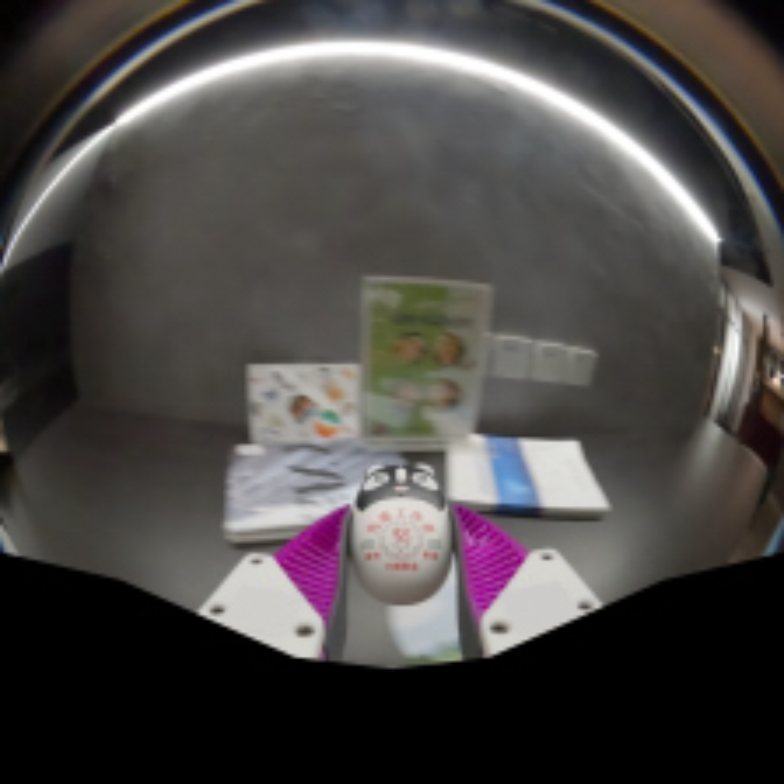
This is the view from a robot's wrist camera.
1. Is the green-and-white box at 414,355 narrower than a width of 35 cm?
1. No 2. Yes
2. Yes
2. As the camera sees it, how much left or right, up or down, and forward or back does the green-and-white box at 414,355 need to travel to get to the small card at 299,397?
1. right: 21 cm / up: 7 cm / forward: 4 cm 2. left: 21 cm / up: 7 cm / forward: 4 cm 3. right: 21 cm / down: 7 cm / forward: 4 cm 4. left: 21 cm / down: 7 cm / forward: 4 cm
4. left: 21 cm / down: 7 cm / forward: 4 cm
